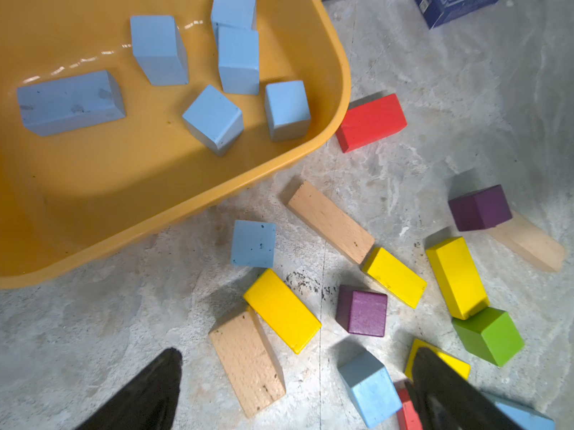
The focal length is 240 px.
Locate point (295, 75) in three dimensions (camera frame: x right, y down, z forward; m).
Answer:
(0.008, -0.115, 0.214)

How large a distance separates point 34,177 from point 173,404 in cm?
19.7

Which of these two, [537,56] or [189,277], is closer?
[189,277]

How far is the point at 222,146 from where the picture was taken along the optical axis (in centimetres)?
18.8

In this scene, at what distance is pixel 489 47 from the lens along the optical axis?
25.2cm

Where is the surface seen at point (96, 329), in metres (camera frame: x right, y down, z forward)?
(-0.139, 0.079, 0.182)

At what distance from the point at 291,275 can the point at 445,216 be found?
155mm

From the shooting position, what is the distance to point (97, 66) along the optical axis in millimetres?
199

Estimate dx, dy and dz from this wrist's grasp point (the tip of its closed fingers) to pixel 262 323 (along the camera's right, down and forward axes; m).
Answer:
(-0.023, 0.030, 0.100)

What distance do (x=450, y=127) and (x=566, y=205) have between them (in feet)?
0.486

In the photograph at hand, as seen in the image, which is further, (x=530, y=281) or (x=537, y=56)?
(x=537, y=56)

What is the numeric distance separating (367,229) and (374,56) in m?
0.160

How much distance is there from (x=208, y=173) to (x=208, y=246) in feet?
0.182

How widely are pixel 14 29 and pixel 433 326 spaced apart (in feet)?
1.223

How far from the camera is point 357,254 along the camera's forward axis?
7.69 inches

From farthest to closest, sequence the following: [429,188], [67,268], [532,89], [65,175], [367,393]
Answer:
[532,89], [429,188], [65,175], [367,393], [67,268]

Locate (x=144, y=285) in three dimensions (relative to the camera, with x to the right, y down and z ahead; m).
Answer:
(-0.108, 0.051, 0.188)

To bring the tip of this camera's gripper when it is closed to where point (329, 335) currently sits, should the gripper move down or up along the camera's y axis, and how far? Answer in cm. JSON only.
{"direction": "down", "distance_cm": 4.2}

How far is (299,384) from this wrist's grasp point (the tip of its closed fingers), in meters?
0.124

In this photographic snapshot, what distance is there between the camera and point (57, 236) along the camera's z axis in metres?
0.182

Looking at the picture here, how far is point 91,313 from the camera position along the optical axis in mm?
182

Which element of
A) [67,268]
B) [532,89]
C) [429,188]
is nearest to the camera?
[67,268]

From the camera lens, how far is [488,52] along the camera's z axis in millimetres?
251

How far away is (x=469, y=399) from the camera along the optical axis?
6.4 centimetres

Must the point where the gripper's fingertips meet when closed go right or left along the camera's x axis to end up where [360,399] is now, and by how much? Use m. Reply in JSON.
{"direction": "right", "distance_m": 0.048}

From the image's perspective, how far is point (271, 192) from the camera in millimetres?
208

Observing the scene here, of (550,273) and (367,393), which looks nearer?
(367,393)
